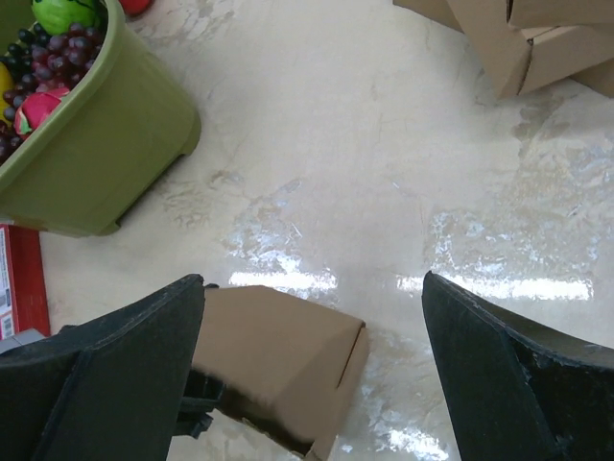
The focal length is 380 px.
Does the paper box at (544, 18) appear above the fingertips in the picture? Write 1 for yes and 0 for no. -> 1
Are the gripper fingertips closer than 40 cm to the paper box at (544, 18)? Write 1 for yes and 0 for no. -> 1
